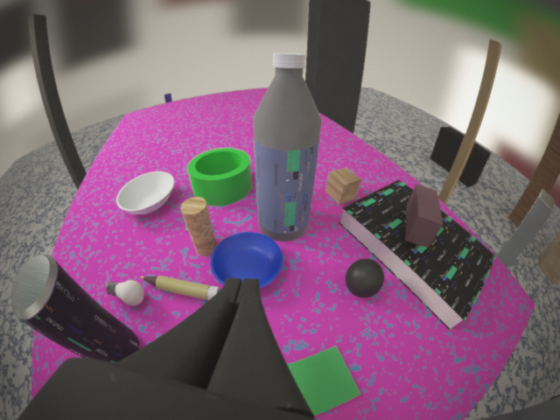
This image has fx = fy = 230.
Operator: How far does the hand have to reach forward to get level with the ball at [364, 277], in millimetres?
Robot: 83 mm.
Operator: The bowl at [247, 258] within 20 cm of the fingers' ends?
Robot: Yes.
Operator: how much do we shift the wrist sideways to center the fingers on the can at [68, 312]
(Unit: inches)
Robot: Left: 4.6 in.
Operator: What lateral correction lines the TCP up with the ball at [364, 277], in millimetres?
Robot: Right: 100 mm.
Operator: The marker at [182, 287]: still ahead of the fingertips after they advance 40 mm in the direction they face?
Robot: Yes.
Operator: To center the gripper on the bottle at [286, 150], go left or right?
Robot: Right.
